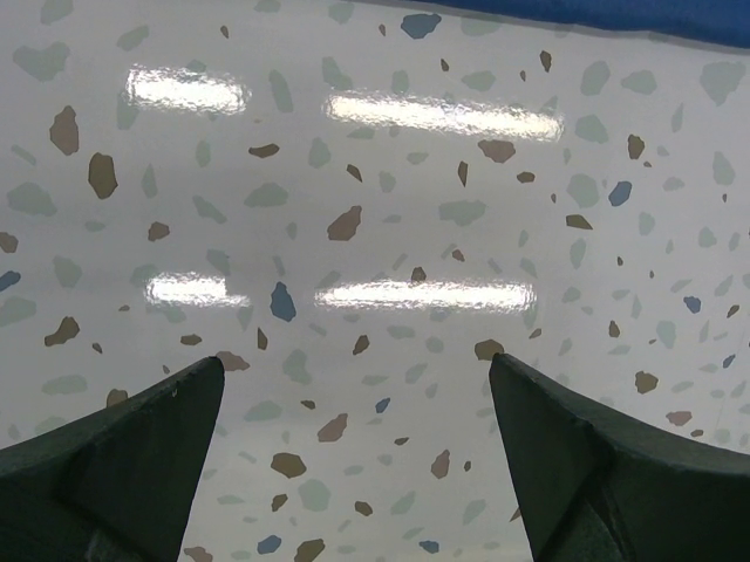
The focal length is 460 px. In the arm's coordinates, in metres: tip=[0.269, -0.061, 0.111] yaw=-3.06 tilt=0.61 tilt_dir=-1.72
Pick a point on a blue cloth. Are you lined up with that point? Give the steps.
Blue cloth: at (720, 22)
Where the gripper would land, going straight down: (334, 284)
Error right in the picture ≈ 0.199 m
Error up in the picture ≈ 0.135 m
Picture right, in the arm's axes = (cos(yaw), sin(yaw)) = (cos(-3.06), sin(-3.06)) = (-0.997, -0.082)
Picture up, in the arm's axes = (-sin(yaw), cos(yaw)) = (0.082, -0.997)
Move = error right × picture right + error up × picture up = 0.199 × (-0.997, -0.082) + 0.135 × (0.082, -0.997) = (-0.187, -0.151) m
Goal = tip + move = (0.269, -0.061) + (-0.187, -0.151) = (0.082, -0.212) m
Distance to move = √((-0.187)² + (-0.151)²) = 0.240 m
Lined up (within 0.02 m)? 0.240 ≥ 0.02, so no
